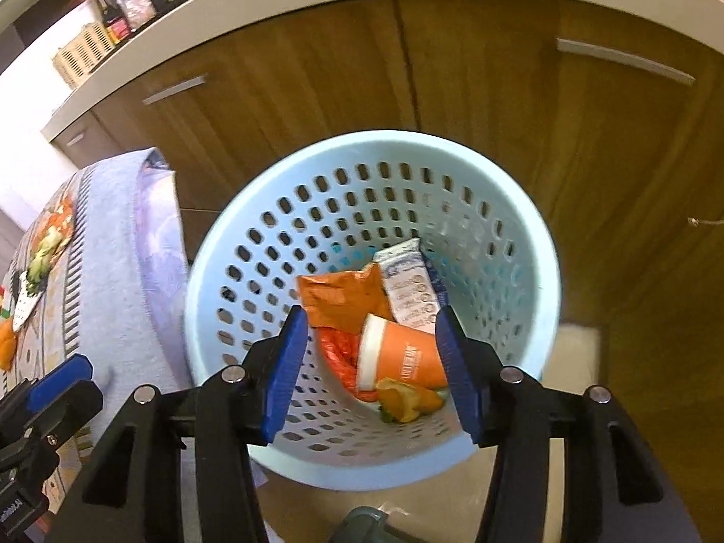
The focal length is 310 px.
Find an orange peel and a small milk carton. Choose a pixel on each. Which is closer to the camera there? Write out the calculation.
Orange peel: at (408, 400), depth ≈ 27.7 cm
Small milk carton: at (411, 285), depth ≈ 33.6 cm
Compare the depths: 27.7 < 33.6
Closer: orange peel
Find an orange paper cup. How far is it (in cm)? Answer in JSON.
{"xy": [400, 357], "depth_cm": 30.6}
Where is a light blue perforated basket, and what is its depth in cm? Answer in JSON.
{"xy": [502, 194], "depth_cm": 20.8}
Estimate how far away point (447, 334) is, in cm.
10.5
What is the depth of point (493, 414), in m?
0.067
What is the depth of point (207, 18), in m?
0.214
